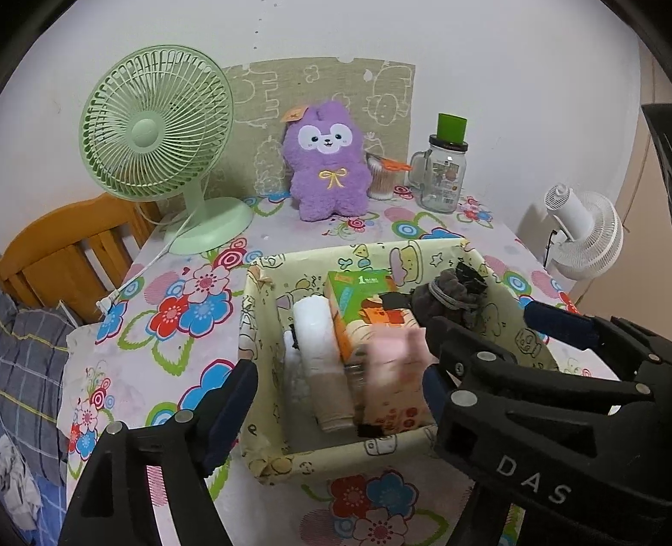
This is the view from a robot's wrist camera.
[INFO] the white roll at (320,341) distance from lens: 171 mm
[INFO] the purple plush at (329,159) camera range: 396 mm
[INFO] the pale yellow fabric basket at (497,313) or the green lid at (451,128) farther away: the green lid
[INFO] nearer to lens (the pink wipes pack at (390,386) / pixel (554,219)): the pink wipes pack at (390,386)
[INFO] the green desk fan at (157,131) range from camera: 218 mm
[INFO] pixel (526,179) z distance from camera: 585 mm
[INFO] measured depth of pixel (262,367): 149 mm
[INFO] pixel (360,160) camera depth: 421 mm
